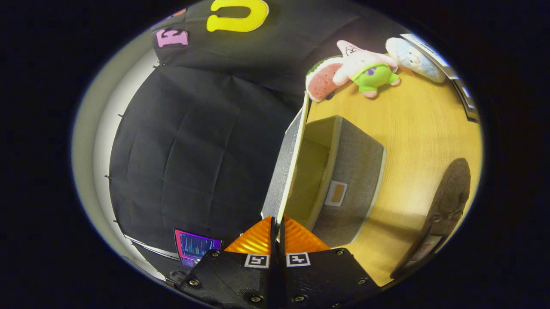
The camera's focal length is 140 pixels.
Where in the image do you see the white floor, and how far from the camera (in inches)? Not found
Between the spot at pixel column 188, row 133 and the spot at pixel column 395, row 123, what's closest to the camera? The spot at pixel column 395, row 123
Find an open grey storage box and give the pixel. column 354, row 180
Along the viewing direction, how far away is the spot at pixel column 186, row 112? 29.1 inches
